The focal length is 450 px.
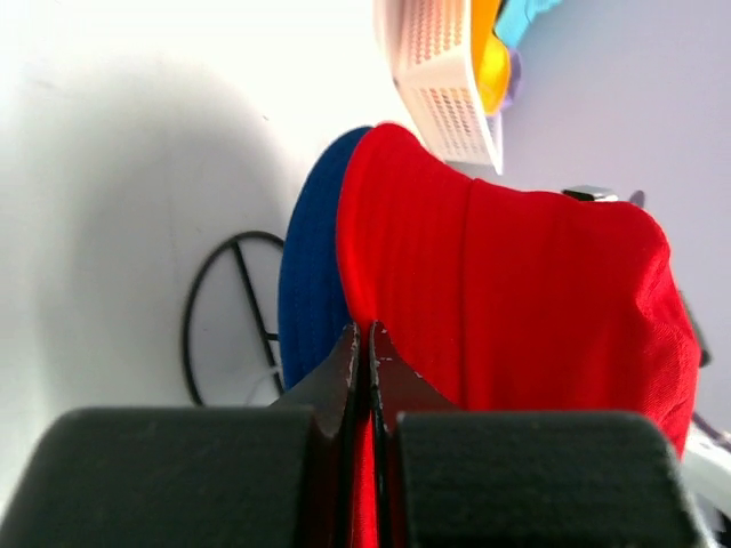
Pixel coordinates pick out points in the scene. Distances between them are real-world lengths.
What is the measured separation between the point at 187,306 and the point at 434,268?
157 millimetres

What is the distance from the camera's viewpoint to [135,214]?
8.99 inches

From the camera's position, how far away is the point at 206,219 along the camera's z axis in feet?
0.90

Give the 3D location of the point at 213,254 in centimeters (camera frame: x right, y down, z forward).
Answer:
(-9.8, -1.5, 27.8)

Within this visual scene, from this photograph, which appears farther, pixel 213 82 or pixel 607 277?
pixel 213 82

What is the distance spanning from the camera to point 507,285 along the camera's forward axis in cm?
17.4

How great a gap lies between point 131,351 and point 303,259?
11.9 centimetres

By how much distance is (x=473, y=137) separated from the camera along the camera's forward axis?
2.049ft

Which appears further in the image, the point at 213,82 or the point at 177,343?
the point at 213,82

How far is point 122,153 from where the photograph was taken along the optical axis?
22.4cm

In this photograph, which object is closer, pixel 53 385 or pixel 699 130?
pixel 53 385

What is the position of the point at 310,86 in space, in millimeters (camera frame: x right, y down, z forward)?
(-53, -171, 396)

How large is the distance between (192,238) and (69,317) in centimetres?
8.4

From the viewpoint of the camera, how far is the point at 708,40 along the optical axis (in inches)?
27.16

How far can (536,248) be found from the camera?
0.18 m

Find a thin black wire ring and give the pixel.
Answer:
(249,289)

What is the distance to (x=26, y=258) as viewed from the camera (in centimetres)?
18.1

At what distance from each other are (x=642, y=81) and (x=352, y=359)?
0.84m
